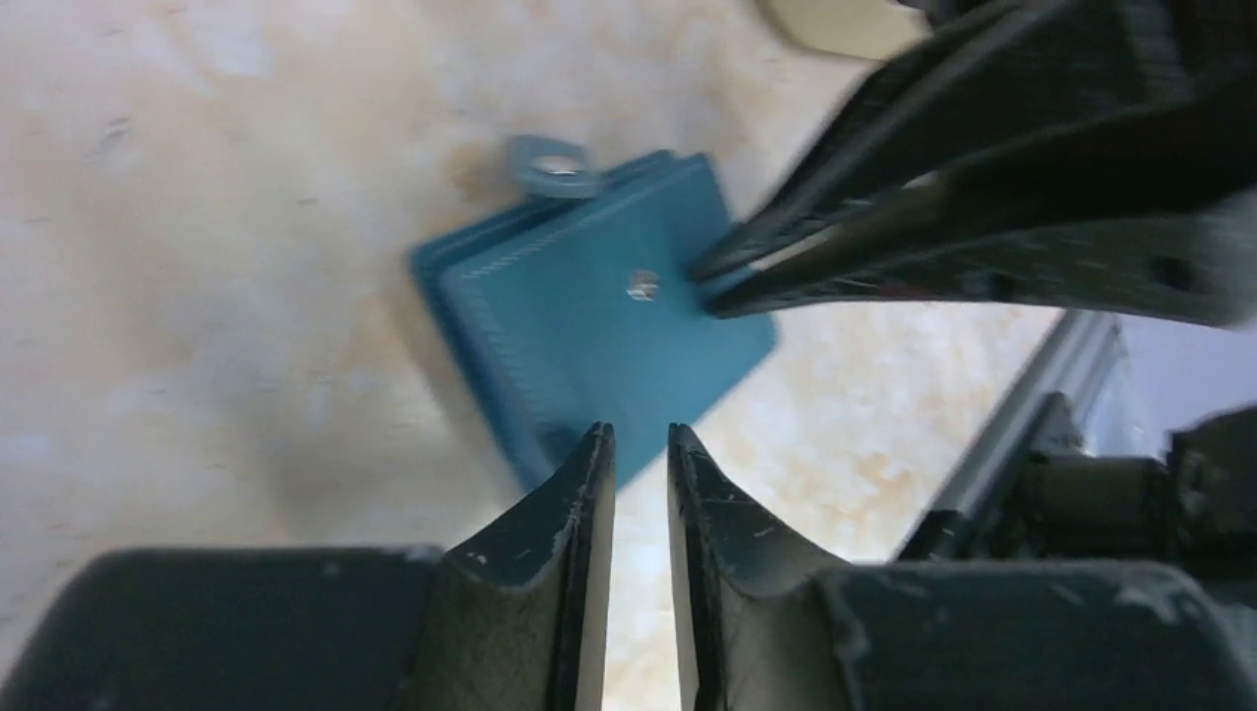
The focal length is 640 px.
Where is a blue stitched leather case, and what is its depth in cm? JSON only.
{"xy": [587, 341], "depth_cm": 16.4}
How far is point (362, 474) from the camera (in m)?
0.14
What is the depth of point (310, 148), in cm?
14.1
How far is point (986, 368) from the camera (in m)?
0.39
